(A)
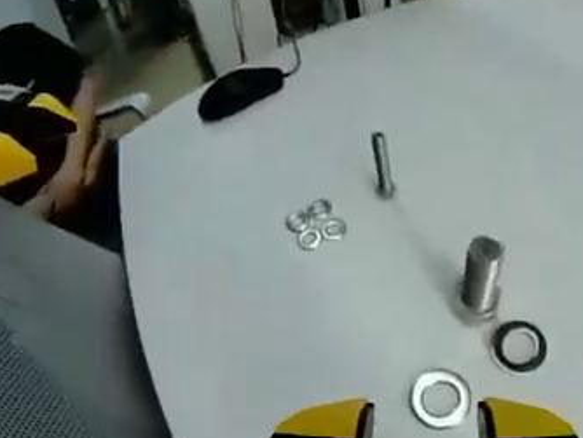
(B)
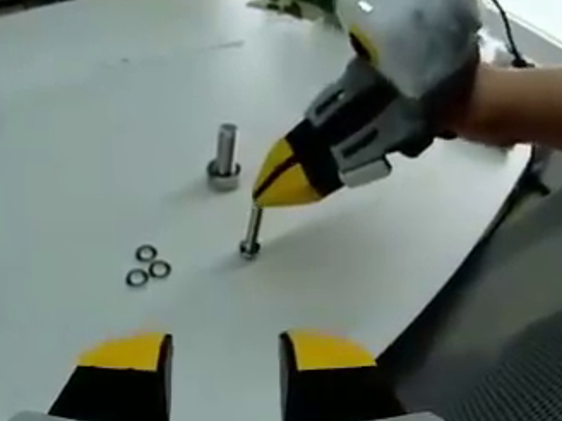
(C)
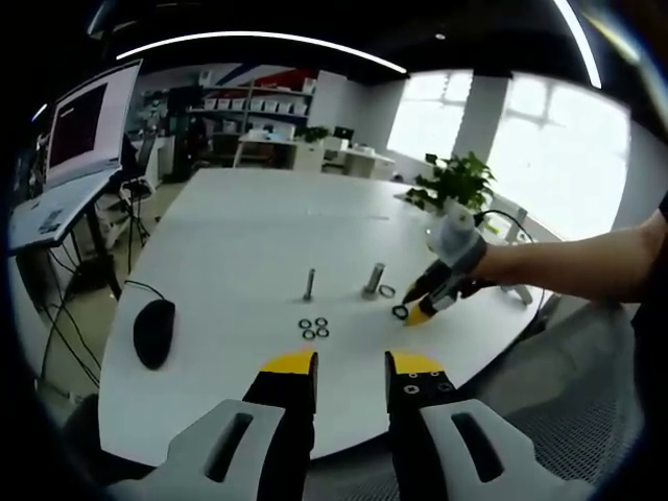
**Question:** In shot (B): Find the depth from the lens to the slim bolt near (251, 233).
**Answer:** 0.30 metres from the camera.

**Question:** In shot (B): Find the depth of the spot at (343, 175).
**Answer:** It's roughly 0.23 metres from the lens.

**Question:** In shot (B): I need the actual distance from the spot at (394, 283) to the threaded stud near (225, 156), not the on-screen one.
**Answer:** Looks like 0.20 metres.

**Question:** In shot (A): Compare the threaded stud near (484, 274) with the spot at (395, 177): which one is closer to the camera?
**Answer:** The threaded stud near (484, 274), I think.

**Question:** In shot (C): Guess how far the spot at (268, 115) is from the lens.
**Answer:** I'd estimate 4.36 metres.

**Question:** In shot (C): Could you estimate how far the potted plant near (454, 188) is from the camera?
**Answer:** Looks like 0.92 metres.

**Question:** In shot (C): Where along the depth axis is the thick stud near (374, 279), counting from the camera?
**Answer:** Somewhere near 0.38 metres.

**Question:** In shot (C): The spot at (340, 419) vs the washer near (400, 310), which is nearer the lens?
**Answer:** The spot at (340, 419) is in front.

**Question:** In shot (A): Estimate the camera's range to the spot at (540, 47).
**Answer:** Estimated at 0.37 metres.

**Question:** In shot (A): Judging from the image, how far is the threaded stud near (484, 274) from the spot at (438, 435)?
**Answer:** About 0.10 metres, straight-line.

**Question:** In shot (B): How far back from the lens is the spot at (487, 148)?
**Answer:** The depth is 0.56 metres.

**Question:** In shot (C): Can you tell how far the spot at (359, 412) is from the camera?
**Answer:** 0.21 metres, roughly.

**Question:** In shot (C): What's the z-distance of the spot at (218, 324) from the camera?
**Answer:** Around 0.27 metres.

